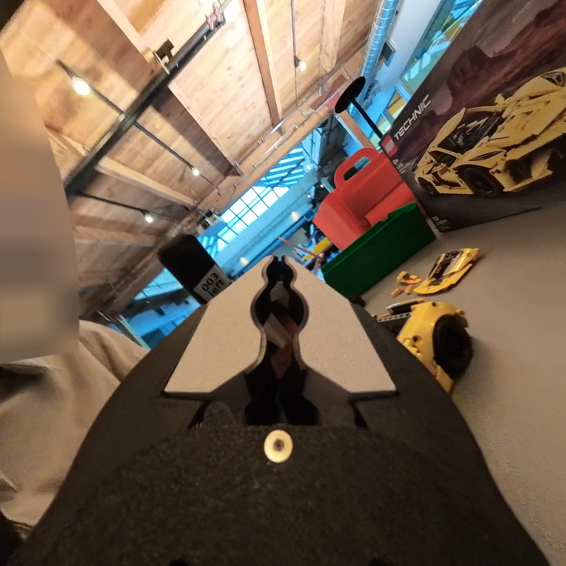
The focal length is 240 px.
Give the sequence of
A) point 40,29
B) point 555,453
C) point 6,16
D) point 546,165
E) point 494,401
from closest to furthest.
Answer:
1. point 555,453
2. point 494,401
3. point 546,165
4. point 6,16
5. point 40,29

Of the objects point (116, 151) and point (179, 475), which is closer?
point (179, 475)

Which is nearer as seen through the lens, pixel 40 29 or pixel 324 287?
pixel 324 287

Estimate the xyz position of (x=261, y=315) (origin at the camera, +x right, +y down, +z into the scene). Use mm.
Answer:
(-9, 14, 102)

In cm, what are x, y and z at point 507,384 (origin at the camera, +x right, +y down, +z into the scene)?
(16.6, 7.5, 17.6)

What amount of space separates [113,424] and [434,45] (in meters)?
6.485

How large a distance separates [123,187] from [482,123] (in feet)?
14.657

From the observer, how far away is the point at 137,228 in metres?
4.793

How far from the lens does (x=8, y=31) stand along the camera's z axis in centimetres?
170.0

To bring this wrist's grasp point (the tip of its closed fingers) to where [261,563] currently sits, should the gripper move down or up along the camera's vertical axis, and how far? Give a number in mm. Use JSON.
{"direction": "down", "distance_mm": 58}

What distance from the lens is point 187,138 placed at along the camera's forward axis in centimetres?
374.8

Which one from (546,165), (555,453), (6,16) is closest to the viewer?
(555,453)

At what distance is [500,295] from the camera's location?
258 millimetres

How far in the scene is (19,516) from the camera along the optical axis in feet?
0.712

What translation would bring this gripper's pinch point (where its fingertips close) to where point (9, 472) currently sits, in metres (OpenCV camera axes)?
(-0.267, 0.201, 0.080)

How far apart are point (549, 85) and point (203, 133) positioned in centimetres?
455.0

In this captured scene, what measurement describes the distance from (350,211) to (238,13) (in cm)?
351.3

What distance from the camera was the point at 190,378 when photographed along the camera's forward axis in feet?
0.220

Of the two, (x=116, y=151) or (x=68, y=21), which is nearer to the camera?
(x=68, y=21)

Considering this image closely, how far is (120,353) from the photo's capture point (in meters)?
0.402

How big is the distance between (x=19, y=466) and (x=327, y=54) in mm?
5743

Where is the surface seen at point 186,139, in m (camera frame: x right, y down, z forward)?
(-1.525, -2.260, 3.750)

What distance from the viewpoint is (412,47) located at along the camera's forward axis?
414.2cm

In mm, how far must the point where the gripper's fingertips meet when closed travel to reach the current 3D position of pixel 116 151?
3998

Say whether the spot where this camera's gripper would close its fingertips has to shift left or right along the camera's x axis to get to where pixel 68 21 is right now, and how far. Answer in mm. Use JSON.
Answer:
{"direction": "left", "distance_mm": 1683}

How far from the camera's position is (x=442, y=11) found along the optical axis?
361.0 centimetres

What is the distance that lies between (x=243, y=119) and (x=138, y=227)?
2.907 m
